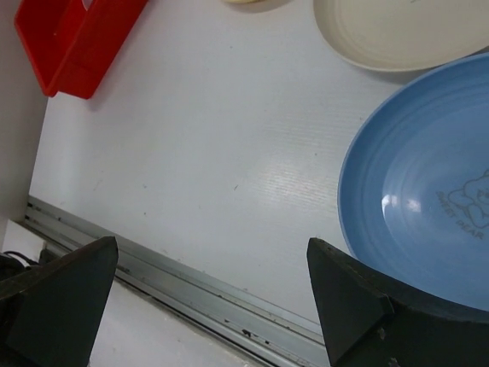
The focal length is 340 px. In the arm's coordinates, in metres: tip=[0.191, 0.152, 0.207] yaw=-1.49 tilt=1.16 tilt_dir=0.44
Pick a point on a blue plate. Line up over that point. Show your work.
Blue plate: pixel (429, 206)
Where the gripper would land: (354, 251)
Gap right in the image ~ 0.062 m
Gap up in the image ~ 0.035 m
Image right, in the arm's axes = (cos(yaw), sin(yaw)) = (cos(-1.49), sin(-1.49)) = (0.081, -0.997)
Image up, in the arm's axes = (-sin(yaw), cos(yaw)) = (0.997, 0.081)
Move = gap right * image right + gap up * image up = 0.062 * (0.081, -0.997) + 0.035 * (0.997, 0.081) = (0.040, -0.059) m
Target = tip + move = (0.191, 0.152) + (0.040, -0.059) = (0.231, 0.093) m
Distance to move = sqrt(0.040**2 + (-0.059)**2) = 0.071 m
Lined up already (within 0.02 m)? 0.071 >= 0.02, so no
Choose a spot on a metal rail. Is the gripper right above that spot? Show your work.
Metal rail: pixel (200, 291)
Where the gripper would land: (354, 251)
Gap right in the image ~ -0.187 m
Gap up in the image ~ -0.047 m
Image right, in the arm's axes = (cos(yaw), sin(yaw)) = (cos(-1.49), sin(-1.49)) = (0.081, -0.997)
Image up, in the arm's axes = (-sin(yaw), cos(yaw)) = (0.997, 0.081)
Move = gap right * image right + gap up * image up = -0.187 * (0.081, -0.997) + (-0.047) * (0.997, 0.081) = (-0.062, 0.183) m
Target = tip + move = (0.191, 0.152) + (-0.062, 0.183) = (0.129, 0.335) m
Distance to move = sqrt((-0.062)**2 + 0.183**2) = 0.193 m
Lined up (within 0.02 m)? 0.193 >= 0.02, so no
